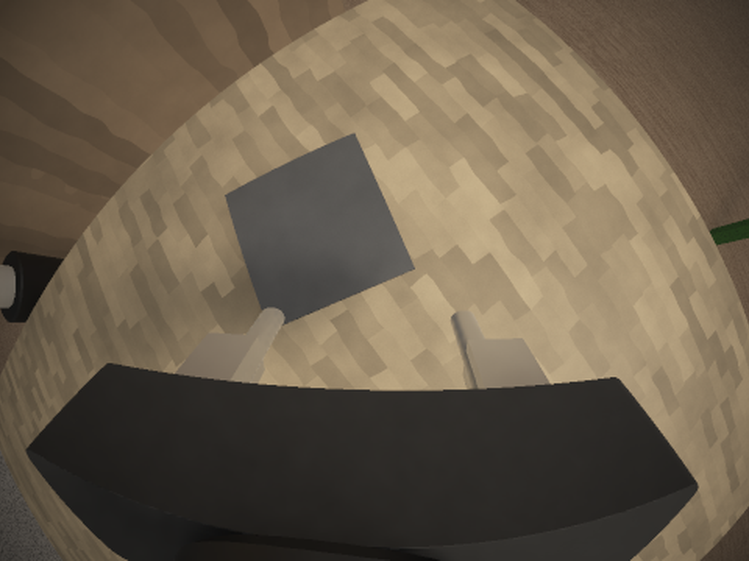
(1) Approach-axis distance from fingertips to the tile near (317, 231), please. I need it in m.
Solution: 0.095 meters.
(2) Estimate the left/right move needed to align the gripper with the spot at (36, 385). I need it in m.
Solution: Left by 0.419 meters.
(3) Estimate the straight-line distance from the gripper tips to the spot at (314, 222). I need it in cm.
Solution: 10.9 centimeters.
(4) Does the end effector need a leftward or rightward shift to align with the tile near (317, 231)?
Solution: Left.
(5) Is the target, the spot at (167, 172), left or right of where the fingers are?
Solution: Left.
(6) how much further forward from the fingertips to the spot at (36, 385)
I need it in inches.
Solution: 1.9 inches.
